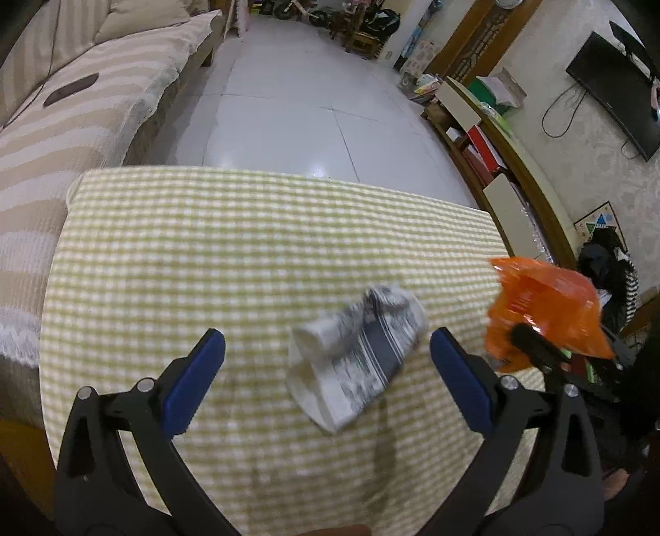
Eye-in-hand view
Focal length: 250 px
[INFO] dist the checked tablecloth at x=206, y=256 to the point at x=136, y=284: 5.7 cm
